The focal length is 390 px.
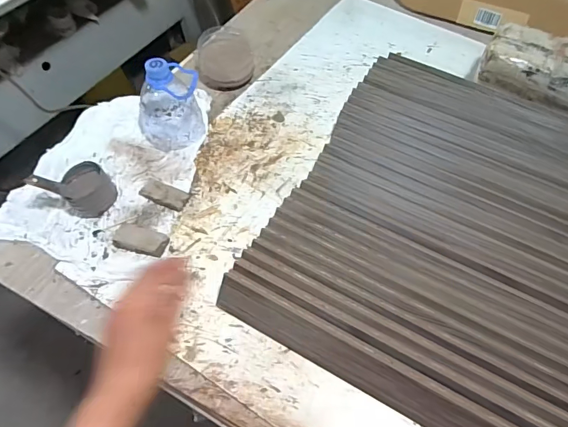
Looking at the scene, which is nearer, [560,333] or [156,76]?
[560,333]

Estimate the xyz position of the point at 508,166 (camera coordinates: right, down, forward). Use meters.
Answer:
(0.368, -0.077, 0.605)

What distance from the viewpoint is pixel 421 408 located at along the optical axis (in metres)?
0.43

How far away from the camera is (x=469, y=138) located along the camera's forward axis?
63.5 centimetres

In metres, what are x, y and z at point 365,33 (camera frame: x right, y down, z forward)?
(0.181, -0.392, 0.850)

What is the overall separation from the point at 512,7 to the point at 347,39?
14.09 inches

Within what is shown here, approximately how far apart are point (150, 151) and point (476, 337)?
0.57 m

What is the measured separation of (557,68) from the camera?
611mm

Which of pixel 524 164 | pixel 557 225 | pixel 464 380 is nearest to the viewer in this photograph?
pixel 464 380

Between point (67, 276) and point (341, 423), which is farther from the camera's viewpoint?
point (67, 276)

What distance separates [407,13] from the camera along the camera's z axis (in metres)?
0.93

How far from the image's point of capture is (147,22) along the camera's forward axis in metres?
1.80

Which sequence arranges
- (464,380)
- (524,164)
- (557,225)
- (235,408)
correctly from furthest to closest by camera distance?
(524,164)
(557,225)
(235,408)
(464,380)

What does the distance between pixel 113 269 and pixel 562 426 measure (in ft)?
1.94

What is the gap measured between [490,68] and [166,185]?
58.7cm

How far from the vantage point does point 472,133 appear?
2.090 feet

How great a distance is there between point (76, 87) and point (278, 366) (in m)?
1.53

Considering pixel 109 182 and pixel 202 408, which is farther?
pixel 109 182

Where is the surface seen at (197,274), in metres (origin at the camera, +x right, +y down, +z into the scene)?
(-0.117, 0.085, 0.565)

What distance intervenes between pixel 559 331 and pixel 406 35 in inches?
26.65

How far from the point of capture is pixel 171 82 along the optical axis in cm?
62.9

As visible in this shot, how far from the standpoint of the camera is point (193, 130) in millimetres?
711

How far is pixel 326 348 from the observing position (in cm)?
46.4
